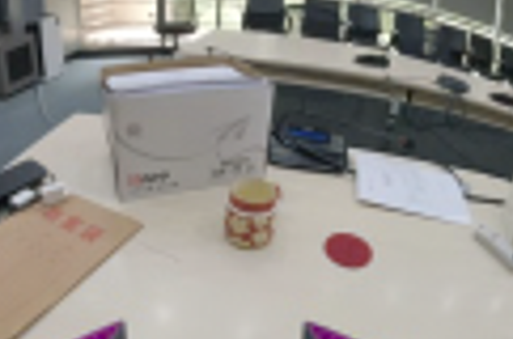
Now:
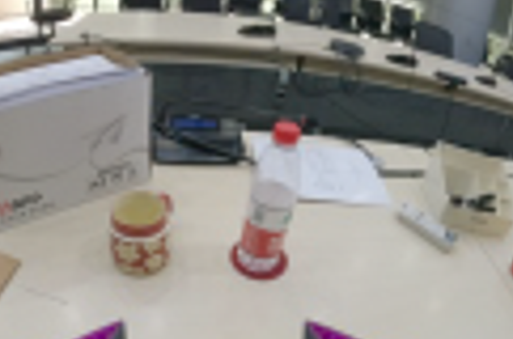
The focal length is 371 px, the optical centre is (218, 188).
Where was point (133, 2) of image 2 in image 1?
[255, 23]
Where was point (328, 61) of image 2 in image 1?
[435, 95]
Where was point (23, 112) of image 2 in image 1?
[164, 101]
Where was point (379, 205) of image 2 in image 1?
[460, 223]
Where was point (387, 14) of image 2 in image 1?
[497, 55]
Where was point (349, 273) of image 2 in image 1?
[424, 274]
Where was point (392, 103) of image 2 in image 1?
[493, 143]
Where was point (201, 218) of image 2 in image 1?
[304, 212]
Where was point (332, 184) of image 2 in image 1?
[422, 200]
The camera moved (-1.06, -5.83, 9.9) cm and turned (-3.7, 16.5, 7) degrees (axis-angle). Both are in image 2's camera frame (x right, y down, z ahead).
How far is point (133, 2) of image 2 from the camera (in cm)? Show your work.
In image 1: (255, 23)
Lens distortion: too large to triangulate
Estimated depth ~ 406.6 cm
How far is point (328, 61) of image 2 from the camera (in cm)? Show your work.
In image 1: (435, 95)
Lens distortion: too large to triangulate
Estimated depth ~ 180.4 cm
